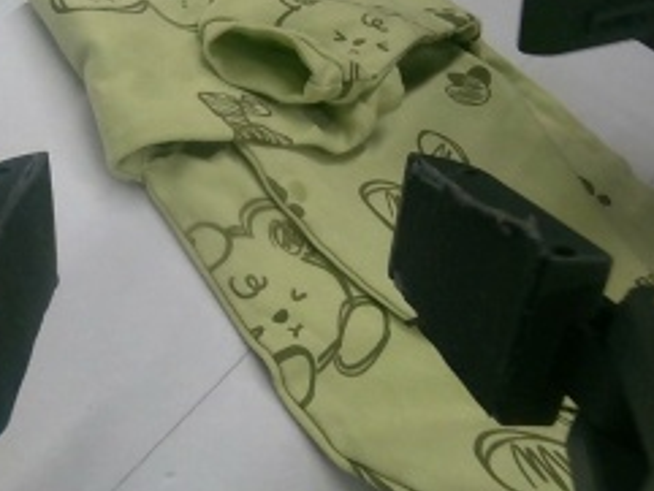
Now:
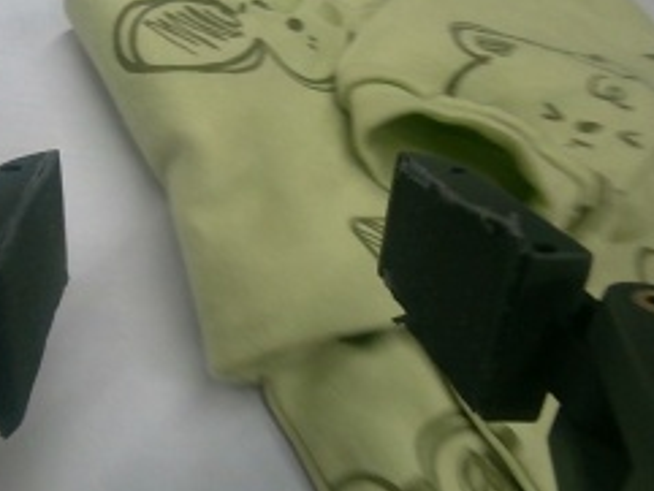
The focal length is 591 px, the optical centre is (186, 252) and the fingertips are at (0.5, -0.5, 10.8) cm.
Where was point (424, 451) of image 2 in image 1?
[244, 215]
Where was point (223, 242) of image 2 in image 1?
[113, 95]
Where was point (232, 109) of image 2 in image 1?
[119, 29]
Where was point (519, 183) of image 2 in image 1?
[305, 70]
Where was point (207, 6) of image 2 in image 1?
out of view
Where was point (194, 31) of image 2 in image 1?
out of view
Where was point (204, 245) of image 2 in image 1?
[102, 97]
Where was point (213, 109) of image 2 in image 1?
[107, 28]
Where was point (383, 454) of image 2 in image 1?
[216, 213]
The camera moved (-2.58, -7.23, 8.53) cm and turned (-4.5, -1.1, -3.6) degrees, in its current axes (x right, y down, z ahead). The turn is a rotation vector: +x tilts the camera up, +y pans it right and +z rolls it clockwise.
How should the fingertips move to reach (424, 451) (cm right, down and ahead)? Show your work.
Same point in image 1: (244, 215)
Lens distortion: small
Without the rotation = (244, 215) rotated by (4.5, 1.1, 3.6) degrees = (260, 172)
Disparity in y = 172 - 451 = -279 px
Pixels from centre = 172 - 252 = -80 px
Depth = (focal length × move down - pixels from centre × move ahead) / disparity = (591 × (-7.23) - (-80) × 8.53) / (-279) = (-4272.93 - (-682.4)) / (-279) = -3590.53 / (-279) = 12.9 cm
Right of the camera = (x - centre x) × depth / focal length = (424 - 186) × 12.9 / 591 = 5.2 cm
Down from the camera = (y - centre y) × depth / focal length = (451 - 252) × 12.9 / 591 = 4.3 cm
From the fingertips = (right, down, depth) - fingertips = (5.2, 4.3, 12.9) - (0.5, -0.5, 10.8) = (4.7, 4.8, 2.1) cm
Between the fingers? no
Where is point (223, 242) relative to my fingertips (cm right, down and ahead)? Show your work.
Same point in image 1: (113, 95)
Lens distortion: small
Without the rotation = (113, 95) rotated by (4.5, 1.1, 3.6) degrees = (135, 40)
Disparity in y = 40 - 242 = -202 px
Pixels from centre = 40 - 252 = -212 px
Depth = (focal length × move down - pixels from centre × move ahead) / disparity = (591 × (-7.23) - (-212) × 8.53) / (-202) = (-4272.93 - (-1808.36)) / (-202) = -2464.57 / (-202) = 12.2 cm
Right of the camera = (x - centre x) × depth / focal length = (223 - 186) × 12.2 / 591 = 0.8 cm
Down from the camera = (y - centre y) × depth / focal length = (242 - 252) × 12.2 / 591 = -0.2 cm
From the fingertips = (right, down, depth) - fingertips = (0.8, -0.2, 12.2) - (0.5, -0.5, 10.8) = (0.3, 0.3, 1.4) cm
Between the fingers? maybe
